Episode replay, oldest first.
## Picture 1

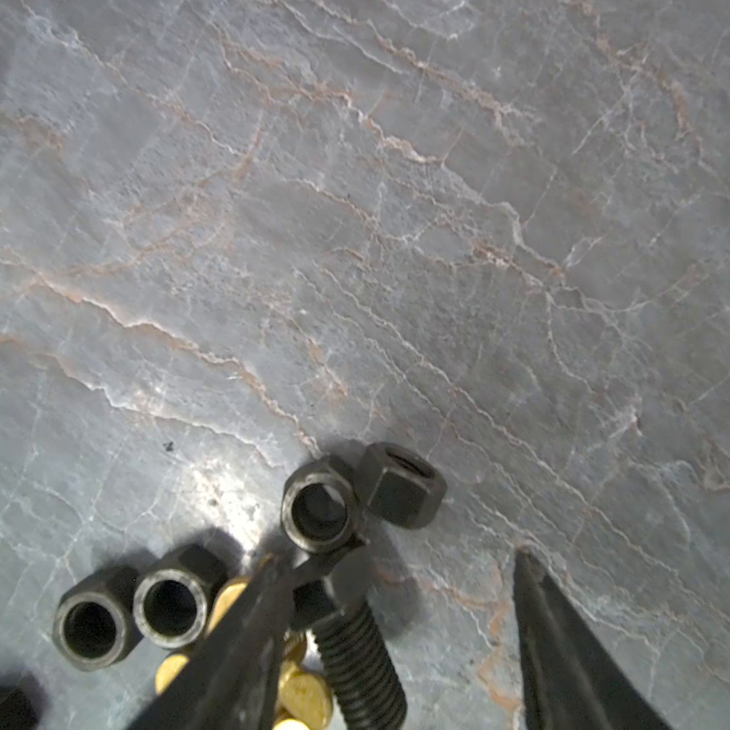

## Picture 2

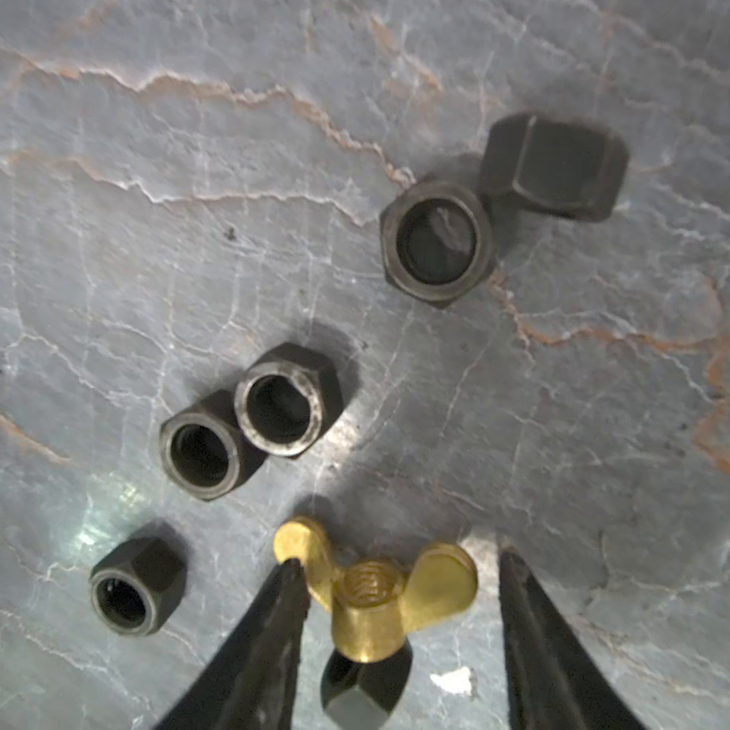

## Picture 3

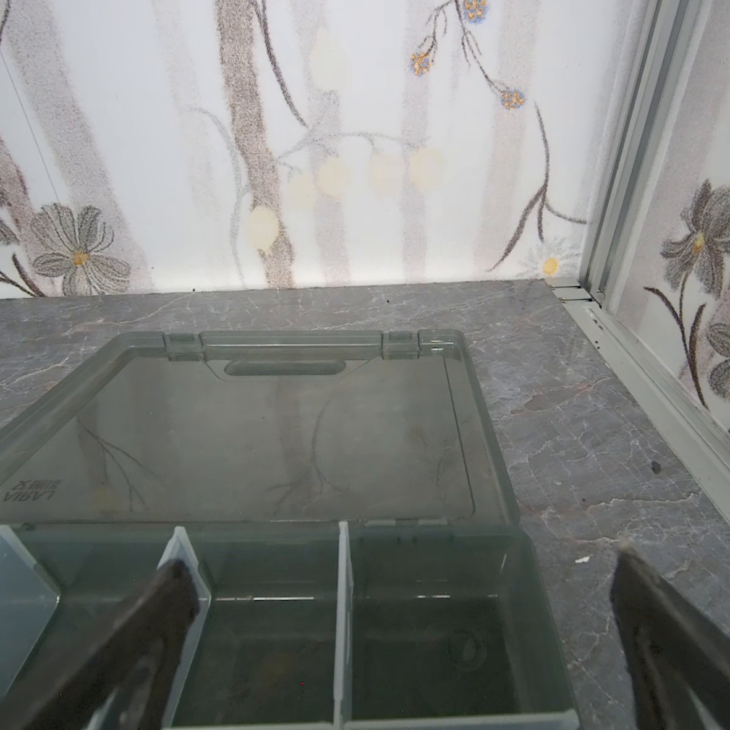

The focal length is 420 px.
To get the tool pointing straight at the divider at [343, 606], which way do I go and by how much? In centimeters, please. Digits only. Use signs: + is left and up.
(+2.2, -5.3)
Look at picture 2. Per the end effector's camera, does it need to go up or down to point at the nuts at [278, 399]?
up
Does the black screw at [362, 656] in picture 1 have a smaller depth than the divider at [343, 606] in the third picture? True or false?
True
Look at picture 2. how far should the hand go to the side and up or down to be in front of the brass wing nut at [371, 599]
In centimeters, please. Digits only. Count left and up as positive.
(+0.9, -0.1)
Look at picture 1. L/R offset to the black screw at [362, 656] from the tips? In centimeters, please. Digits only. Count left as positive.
+1.2
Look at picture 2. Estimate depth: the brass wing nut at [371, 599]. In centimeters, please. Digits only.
9.3
